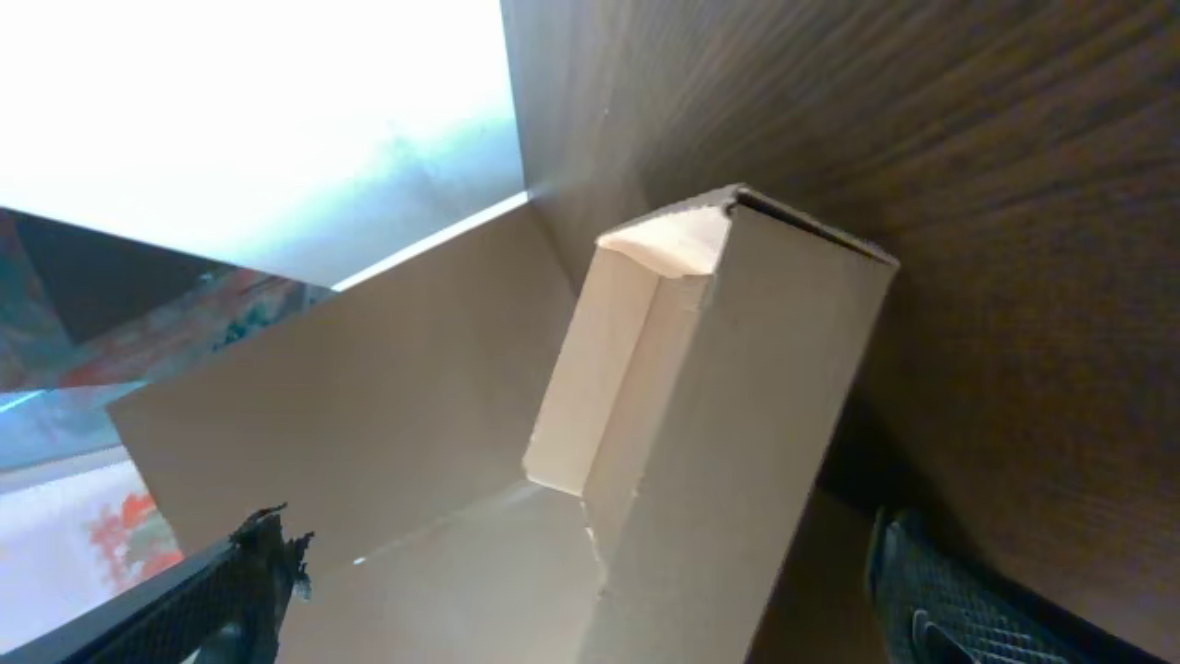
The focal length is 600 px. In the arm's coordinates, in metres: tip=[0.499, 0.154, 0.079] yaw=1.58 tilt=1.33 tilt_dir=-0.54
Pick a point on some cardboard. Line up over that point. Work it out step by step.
Cardboard: pixel (734, 292)
Spot straight below the gripper: (1056, 317)
Gap right in the picture: about -0.029 m
Gap up in the picture: about -0.022 m, after correcting for the viewing angle (in raw pixels, the point is above the landing spot)
Picture right, in the arm's axes = (cos(yaw), sin(yaw)) = (cos(1.58), sin(1.58)) = (-0.009, 1.000)
Picture up, in the arm's axes = (-sin(yaw), cos(yaw)) = (-1.000, -0.009)
Move = gap right * picture right + gap up * picture up = -0.029 * (-0.009, 1.000) + (-0.022) * (-1.000, -0.009) = (0.022, -0.029) m
New position = tip + move = (0.499, 0.154) + (0.022, -0.029) = (0.521, 0.125) m
Distance to move = sqrt(0.022^2 + (-0.029)^2) = 0.036 m
Already lined up (within 0.02 m)? 0.036 >= 0.02, so no
